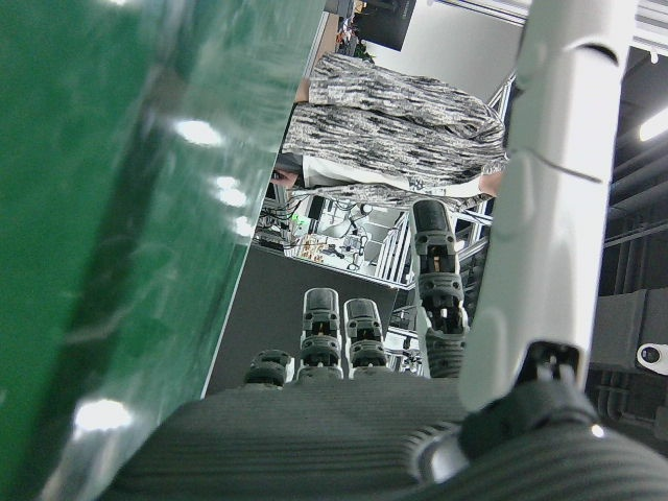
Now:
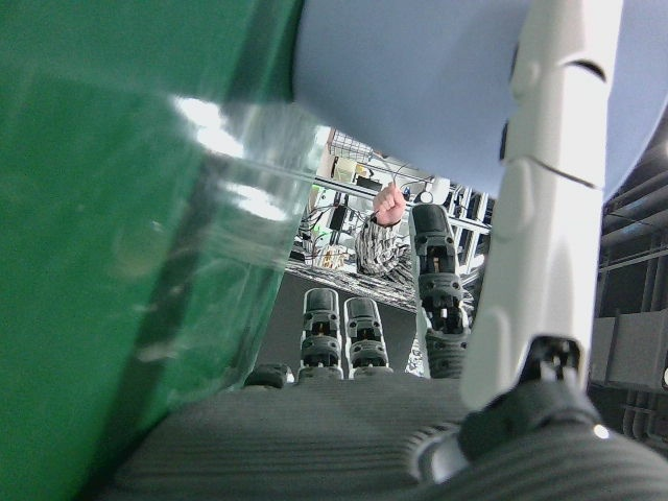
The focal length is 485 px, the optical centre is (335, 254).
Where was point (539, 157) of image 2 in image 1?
moved
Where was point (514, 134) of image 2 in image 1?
moved
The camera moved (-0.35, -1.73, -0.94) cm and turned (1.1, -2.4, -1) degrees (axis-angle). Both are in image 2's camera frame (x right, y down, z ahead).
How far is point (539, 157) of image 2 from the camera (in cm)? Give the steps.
Same point in image 1: it moved, so can't triangulate
Depth by eye ≈ 7.0 cm
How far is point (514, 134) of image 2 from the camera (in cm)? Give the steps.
Same point in image 1: it moved, so can't triangulate
Depth by eye ≈ 7.5 cm
